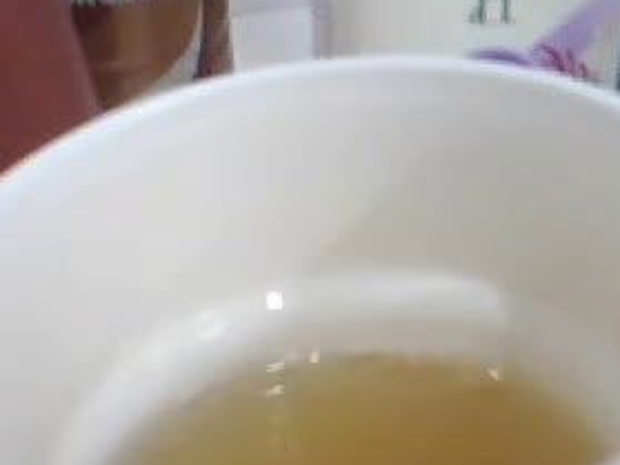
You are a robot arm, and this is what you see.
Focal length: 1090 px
Q1. Which has more distance from the camera: the point at 427,216 or the point at 78,121?
A1. the point at 78,121

Q2. Work out how far the point at 570,54 is from the point at 78,121.
A2. approx. 8.7 cm

Q3. Guess how far the point at 205,281 is from the lens.
A3. approx. 11.4 cm

Q4. What's the distance to the point at 27,116 from the camera position?
A4. approx. 16.9 cm

Q5. What distance separates the point at 570,54 from the camera?
A5. approx. 19.6 cm

Q6. Report the depth value at the point at 258,5.
A6. approx. 37.9 cm

